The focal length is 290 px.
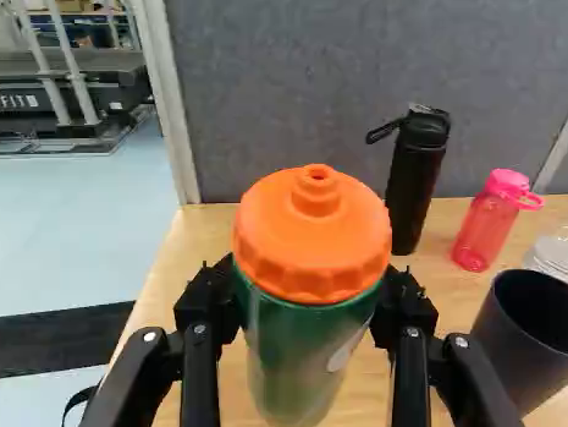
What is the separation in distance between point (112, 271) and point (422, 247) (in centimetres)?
143.6

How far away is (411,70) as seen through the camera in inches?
20.80

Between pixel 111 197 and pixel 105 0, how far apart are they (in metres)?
2.634

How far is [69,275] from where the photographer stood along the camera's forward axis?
56.46 inches

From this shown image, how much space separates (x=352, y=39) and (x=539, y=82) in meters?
0.411

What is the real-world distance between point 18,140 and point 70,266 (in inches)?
76.68

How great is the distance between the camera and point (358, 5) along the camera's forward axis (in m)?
0.466

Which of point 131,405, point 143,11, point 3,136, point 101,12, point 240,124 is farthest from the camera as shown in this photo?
point 101,12

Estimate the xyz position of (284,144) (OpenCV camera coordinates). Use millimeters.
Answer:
(1, -144, 603)

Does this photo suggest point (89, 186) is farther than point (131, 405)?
Yes

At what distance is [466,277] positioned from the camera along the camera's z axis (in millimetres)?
474

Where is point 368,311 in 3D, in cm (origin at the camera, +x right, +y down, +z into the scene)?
(3.4, 3.9, 11.6)

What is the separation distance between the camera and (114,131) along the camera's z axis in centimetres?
268.0

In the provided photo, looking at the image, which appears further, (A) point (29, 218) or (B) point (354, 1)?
(A) point (29, 218)

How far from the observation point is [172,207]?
1.869m

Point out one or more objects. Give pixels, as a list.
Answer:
- green bottle [302, 363]

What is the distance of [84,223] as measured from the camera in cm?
175.0

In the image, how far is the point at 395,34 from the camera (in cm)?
49.3
